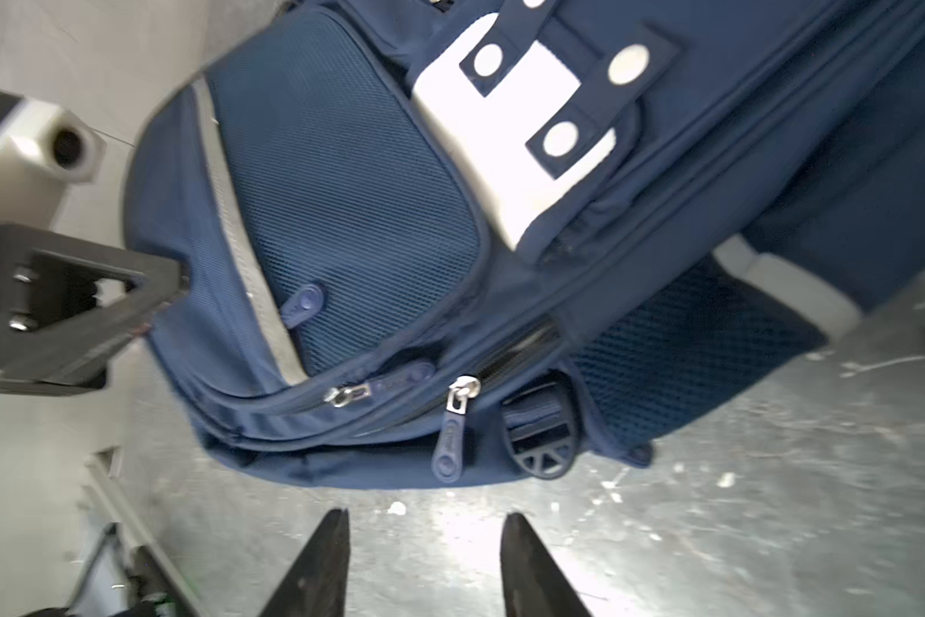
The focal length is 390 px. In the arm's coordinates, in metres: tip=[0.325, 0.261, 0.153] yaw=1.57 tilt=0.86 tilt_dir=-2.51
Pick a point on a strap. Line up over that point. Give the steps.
Strap: pixel (798, 288)
Spot straight below the gripper: (423, 529)
Gap right in the image ≈ 0.091 m
Gap up in the image ≈ 0.061 m
Image right, in the arm's axes = (cos(yaw), sin(yaw)) = (cos(1.57), sin(1.57)) = (0.001, 1.000)
Image up, in the arm's axes = (-sin(yaw), cos(yaw)) = (-1.000, 0.001)
Move = gap right * image right + gap up * image up = 0.091 * (0.001, 1.000) + 0.061 * (-1.000, 0.001) = (-0.061, 0.091) m
Goal = tip + move = (0.325, 0.261) + (-0.061, 0.091) = (0.264, 0.352) m
Distance to move = sqrt((-0.061)^2 + 0.091^2) = 0.110 m
Already lined up (within 0.02 m)? 0.110 >= 0.02, so no
